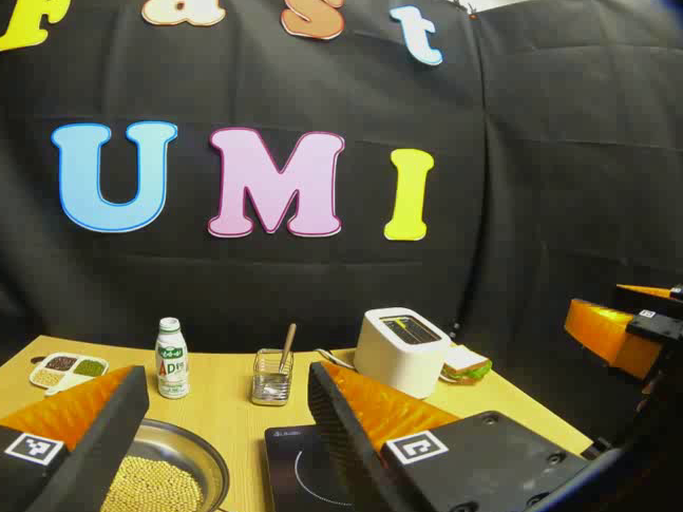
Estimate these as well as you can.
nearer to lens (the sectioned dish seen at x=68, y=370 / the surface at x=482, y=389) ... sectioned dish seen at x=68, y=370
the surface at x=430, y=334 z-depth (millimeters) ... 671
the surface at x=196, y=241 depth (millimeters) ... 804
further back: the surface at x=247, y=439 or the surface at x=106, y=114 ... surface at x=106, y=114
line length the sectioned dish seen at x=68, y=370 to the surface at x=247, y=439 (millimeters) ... 432
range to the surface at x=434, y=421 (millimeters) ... 105
